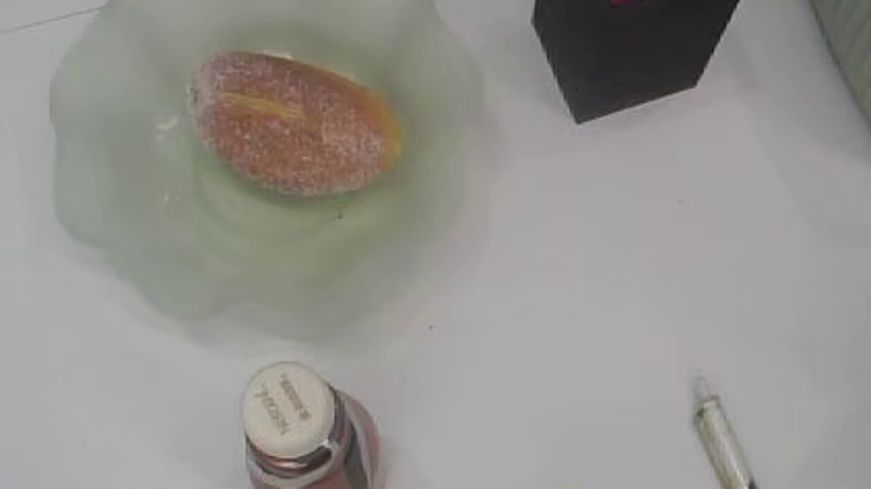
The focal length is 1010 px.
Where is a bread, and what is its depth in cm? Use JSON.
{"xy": [304, 131], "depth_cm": 49.6}
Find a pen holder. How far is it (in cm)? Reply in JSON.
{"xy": [620, 56], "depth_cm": 49.9}
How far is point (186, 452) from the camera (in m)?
0.509
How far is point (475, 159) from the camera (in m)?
0.555
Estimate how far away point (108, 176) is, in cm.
51.8
